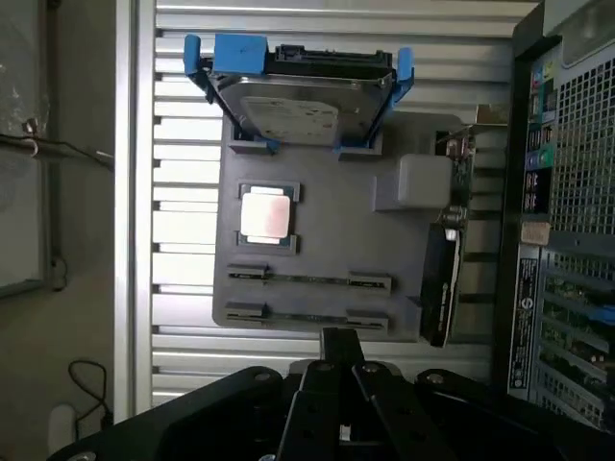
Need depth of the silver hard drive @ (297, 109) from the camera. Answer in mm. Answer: I'd say 240 millimetres.
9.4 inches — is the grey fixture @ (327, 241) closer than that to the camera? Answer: no
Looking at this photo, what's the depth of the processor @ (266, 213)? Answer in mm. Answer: The depth is 333 millimetres.
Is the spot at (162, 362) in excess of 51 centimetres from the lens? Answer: no
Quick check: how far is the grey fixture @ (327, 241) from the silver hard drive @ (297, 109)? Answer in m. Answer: I get 0.139 metres.
